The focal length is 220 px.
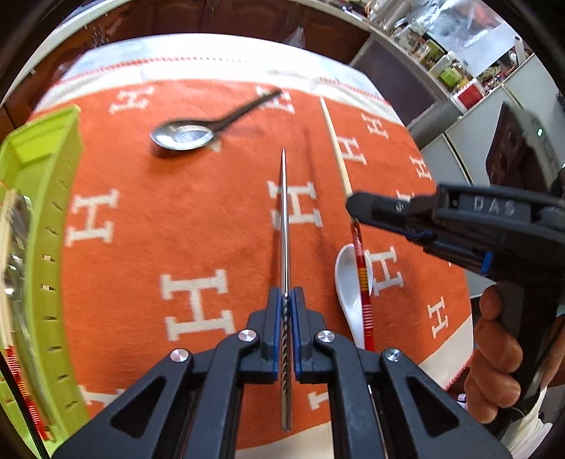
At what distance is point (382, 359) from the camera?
2.46 inches

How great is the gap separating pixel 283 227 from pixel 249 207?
0.111 ft

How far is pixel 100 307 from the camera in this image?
10.6 cm

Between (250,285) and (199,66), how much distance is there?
0.293m

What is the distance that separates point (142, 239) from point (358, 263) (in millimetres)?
151

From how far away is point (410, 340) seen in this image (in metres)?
0.184

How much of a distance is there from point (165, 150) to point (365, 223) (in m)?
0.174

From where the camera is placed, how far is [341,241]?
0.191 metres

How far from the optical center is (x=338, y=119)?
26.0cm

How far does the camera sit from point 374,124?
297mm

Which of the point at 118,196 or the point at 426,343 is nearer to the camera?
the point at 118,196

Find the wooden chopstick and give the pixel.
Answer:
(335, 148)

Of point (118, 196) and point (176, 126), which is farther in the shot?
point (176, 126)

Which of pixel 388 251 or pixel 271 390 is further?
pixel 388 251

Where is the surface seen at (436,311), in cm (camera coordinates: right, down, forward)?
(19.6, 9.0, 21.1)

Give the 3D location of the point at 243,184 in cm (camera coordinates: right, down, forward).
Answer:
(-3.1, -4.6, 17.6)

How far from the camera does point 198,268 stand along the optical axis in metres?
0.142

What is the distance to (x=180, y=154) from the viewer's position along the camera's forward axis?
165 mm
